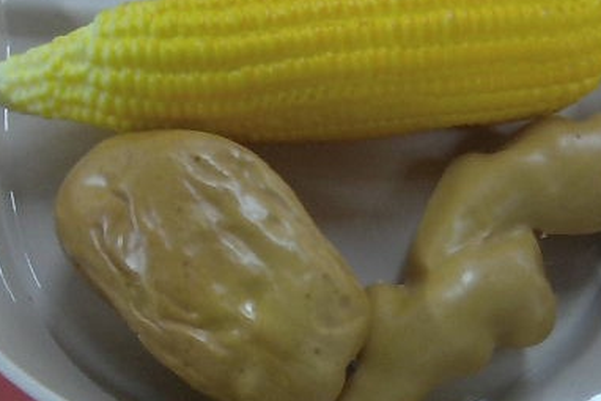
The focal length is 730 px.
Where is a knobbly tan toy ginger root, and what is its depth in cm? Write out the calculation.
Location: (475, 296)
Edges: (419, 228), (547, 332)
Size in the image = √((547 − 419)² + (332 − 228)²) = 165 px
Actual size ≈ 4.3 cm
Depth = focal length × actual size / size in the image = 730 × 4.3 / 165 = 19.0 cm
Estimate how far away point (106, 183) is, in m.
0.165
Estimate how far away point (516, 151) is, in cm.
19.4
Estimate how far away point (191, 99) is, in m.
0.175
